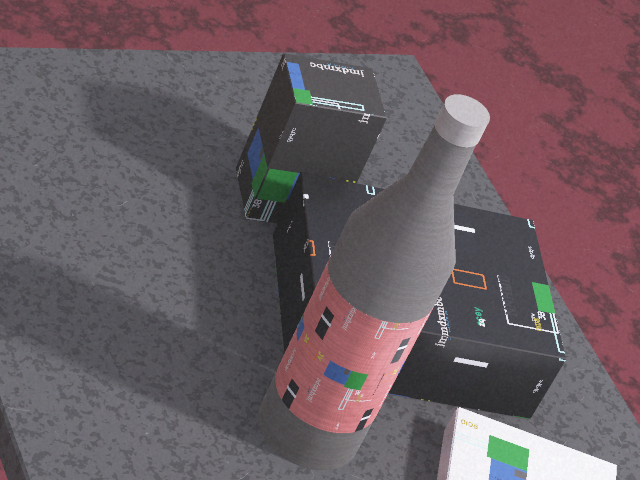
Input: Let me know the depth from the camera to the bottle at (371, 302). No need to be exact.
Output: 1.3 metres.
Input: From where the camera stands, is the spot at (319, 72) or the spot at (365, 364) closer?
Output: The spot at (365, 364).
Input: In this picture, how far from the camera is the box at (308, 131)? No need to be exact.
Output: 1.5 metres.
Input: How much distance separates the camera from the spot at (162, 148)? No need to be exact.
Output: 1.6 metres.
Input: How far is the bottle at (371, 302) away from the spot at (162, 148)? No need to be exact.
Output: 0.4 metres.
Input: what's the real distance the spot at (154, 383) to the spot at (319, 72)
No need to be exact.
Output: 0.3 metres.
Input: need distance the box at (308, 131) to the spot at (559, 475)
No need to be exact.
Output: 0.3 metres.
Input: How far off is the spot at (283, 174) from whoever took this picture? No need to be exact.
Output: 1.5 metres.
